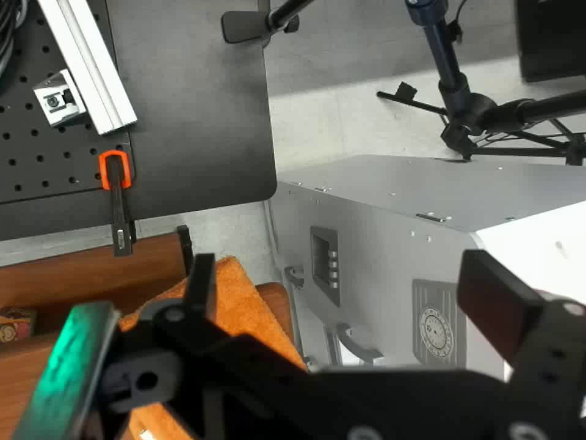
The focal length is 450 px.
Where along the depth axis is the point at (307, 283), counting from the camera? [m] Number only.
0.960
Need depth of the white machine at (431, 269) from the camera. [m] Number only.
0.510
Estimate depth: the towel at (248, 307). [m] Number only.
0.458
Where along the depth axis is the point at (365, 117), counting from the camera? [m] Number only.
1.307
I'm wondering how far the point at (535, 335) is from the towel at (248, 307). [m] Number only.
0.374
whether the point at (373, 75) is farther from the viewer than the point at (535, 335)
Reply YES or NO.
YES
